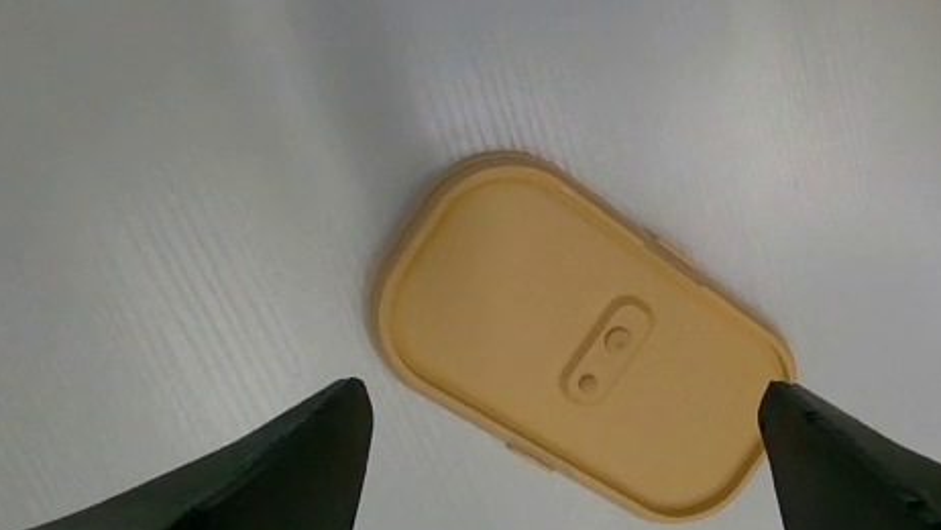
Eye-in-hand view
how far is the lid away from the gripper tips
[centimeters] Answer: 16.7 centimeters.
